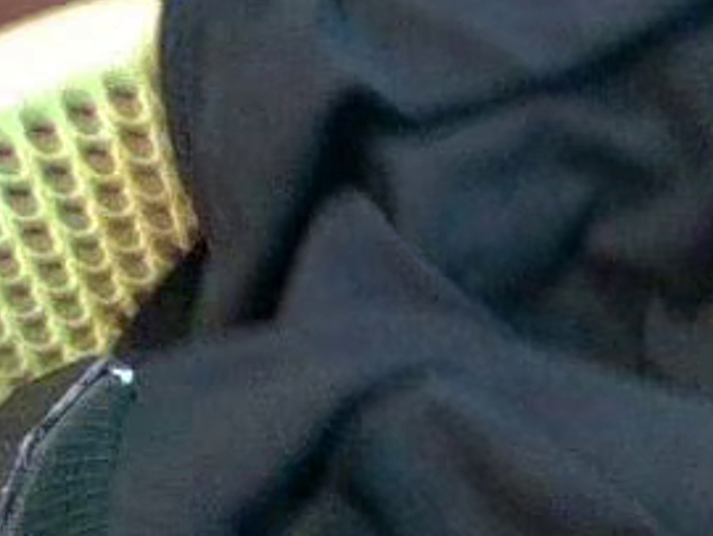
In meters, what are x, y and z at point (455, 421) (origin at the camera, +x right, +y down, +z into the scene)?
(0.016, 0.024, 0.170)

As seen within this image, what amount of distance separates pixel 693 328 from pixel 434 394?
0.113 m

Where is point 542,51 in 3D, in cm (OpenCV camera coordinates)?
(4.4, -5.1, 25.1)

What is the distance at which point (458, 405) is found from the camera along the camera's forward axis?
0.565 ft

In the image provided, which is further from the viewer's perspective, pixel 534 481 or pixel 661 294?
pixel 661 294

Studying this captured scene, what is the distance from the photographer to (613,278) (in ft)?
0.869

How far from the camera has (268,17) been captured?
0.778ft

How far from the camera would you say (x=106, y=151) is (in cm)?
25.5

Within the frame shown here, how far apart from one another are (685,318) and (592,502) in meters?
0.121

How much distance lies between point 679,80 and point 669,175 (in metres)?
0.024

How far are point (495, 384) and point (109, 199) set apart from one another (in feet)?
0.405

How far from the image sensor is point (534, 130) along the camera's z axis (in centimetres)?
25.1

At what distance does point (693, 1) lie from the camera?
263 millimetres

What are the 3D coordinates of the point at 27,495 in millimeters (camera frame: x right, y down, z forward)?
(-25, 17, 81)

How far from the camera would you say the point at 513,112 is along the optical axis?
25.0 centimetres

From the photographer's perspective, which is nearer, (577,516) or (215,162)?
(577,516)

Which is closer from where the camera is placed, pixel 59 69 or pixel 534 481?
pixel 534 481

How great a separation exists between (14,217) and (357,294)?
91mm

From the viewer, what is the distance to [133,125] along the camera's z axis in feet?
0.829

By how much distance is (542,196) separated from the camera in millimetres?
254
